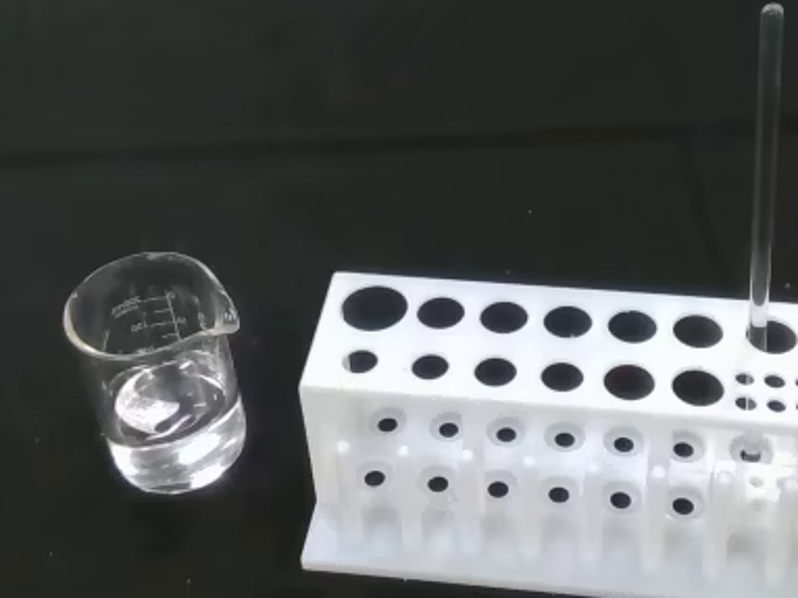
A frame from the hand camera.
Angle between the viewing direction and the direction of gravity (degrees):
45
